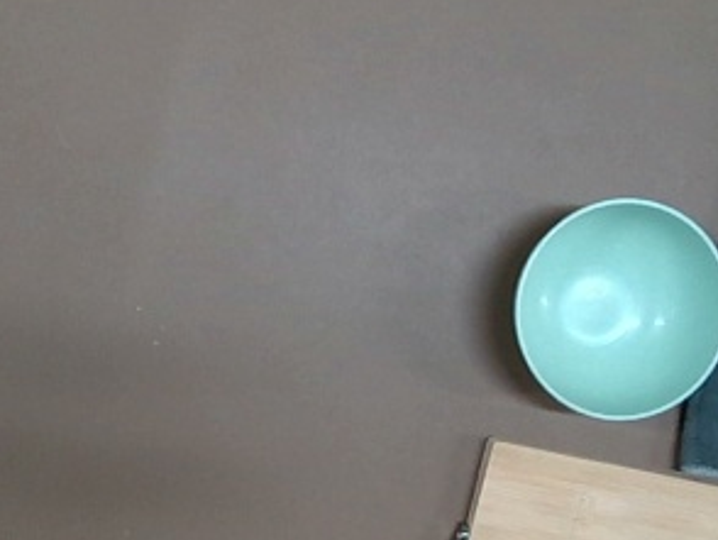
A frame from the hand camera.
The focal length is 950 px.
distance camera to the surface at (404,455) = 62 cm
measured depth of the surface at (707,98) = 64 cm
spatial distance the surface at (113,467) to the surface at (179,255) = 14 cm
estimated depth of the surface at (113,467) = 59 cm
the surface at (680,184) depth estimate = 63 cm
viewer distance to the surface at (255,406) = 60 cm
